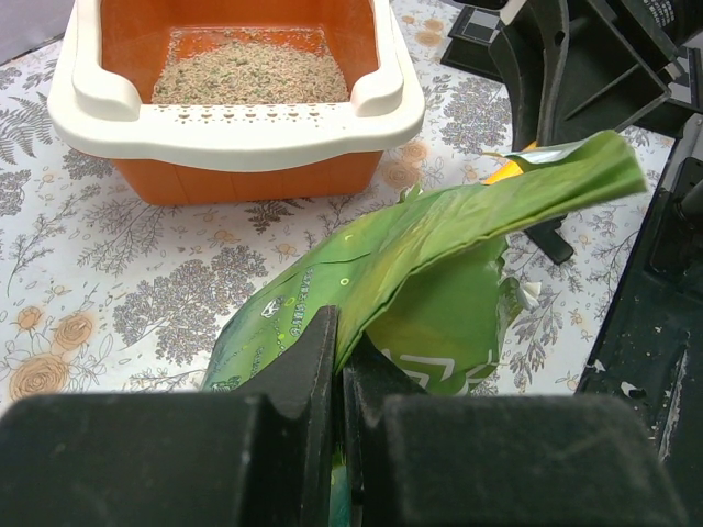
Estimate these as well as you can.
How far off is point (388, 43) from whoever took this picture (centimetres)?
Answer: approx. 35.1 centimetres
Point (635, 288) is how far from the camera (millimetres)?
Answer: approx. 404 millimetres
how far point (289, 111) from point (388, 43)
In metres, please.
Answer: approx. 0.104 metres
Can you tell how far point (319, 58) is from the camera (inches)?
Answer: approx. 21.5 inches
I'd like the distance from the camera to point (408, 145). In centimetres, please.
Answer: approx. 48.3 centimetres
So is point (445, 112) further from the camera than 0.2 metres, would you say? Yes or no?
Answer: yes
